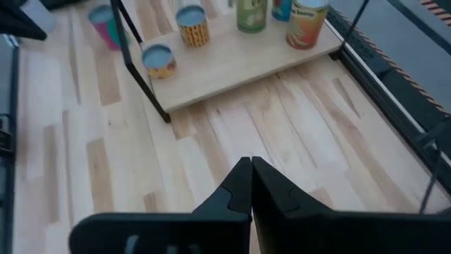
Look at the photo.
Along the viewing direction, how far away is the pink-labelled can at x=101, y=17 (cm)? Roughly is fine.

It's about 52 cm away.

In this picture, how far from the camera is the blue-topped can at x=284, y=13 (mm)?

Estimated at 501 mm.

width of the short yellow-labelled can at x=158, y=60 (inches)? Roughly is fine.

roughly 2 in

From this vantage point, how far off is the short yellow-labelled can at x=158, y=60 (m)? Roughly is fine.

Roughly 0.46 m from the viewpoint.

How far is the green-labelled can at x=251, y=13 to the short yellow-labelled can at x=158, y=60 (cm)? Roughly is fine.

roughly 21 cm

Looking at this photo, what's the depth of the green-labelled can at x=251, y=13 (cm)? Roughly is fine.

About 46 cm.

